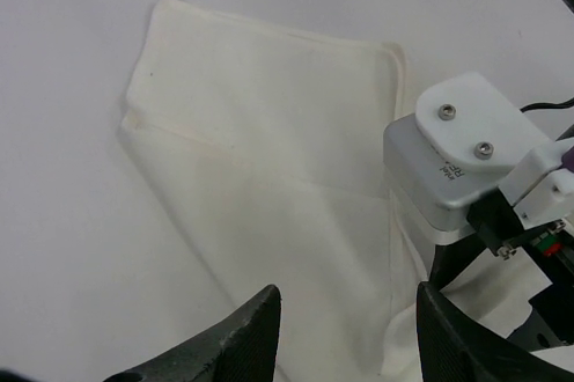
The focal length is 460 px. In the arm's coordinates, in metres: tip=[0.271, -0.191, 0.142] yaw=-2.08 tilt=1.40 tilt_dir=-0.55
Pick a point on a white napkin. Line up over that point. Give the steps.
White napkin: pixel (254, 124)
Where the gripper would land: (289, 378)
Error right in the picture: about -0.039 m
Error up in the picture: about 0.179 m
Picture right, in the arm's axes = (cos(yaw), sin(yaw)) = (cos(-2.08), sin(-2.08)) = (-0.487, -0.873)
Picture up, in the arm's axes = (-sin(yaw), cos(yaw)) = (0.873, -0.487)
Move = error right * picture right + error up * picture up = -0.039 * (-0.487, -0.873) + 0.179 * (0.873, -0.487) = (0.175, -0.053) m
New position = tip + move = (0.271, -0.191) + (0.175, -0.053) = (0.446, -0.244) m
Distance to move = sqrt(0.175^2 + (-0.053)^2) = 0.183 m
Lined up to begin with (within 0.02 m)? 0.183 >= 0.02, so no
